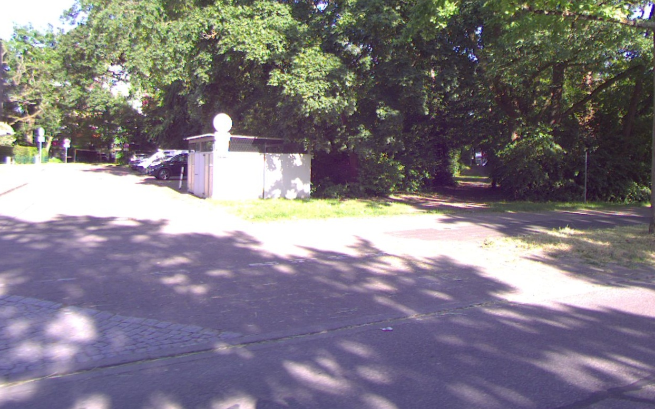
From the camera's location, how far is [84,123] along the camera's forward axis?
237ft

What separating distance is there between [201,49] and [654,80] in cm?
1392

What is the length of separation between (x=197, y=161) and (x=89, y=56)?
4198cm

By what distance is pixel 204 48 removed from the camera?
18.4 metres

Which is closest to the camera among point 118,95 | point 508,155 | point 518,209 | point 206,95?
point 518,209

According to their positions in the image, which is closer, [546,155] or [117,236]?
[117,236]

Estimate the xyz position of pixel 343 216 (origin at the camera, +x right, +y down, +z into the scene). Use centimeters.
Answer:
(38, 27, 1262)

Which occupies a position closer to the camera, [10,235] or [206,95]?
[10,235]

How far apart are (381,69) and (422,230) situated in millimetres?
7404

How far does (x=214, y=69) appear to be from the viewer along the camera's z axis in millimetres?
18265

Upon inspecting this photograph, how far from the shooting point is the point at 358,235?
10.0 m

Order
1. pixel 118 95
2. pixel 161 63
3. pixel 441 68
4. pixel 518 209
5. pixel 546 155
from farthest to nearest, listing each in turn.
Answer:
pixel 118 95, pixel 161 63, pixel 546 155, pixel 441 68, pixel 518 209

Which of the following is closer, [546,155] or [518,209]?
[518,209]

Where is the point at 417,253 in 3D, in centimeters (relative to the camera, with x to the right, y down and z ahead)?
(148, 76, 861)

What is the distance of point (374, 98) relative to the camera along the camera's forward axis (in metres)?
17.2

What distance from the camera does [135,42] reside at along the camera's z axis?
27458mm

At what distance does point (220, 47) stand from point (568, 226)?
11.8 metres

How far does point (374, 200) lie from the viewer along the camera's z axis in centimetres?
1719

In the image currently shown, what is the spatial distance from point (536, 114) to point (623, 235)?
14937mm

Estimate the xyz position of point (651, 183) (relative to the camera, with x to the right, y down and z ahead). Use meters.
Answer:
(6.69, -0.43, 10.80)

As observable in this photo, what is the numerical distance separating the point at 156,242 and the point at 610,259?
7.59m

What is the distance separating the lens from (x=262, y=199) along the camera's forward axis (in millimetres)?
14807

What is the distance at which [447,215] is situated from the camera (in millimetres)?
13146
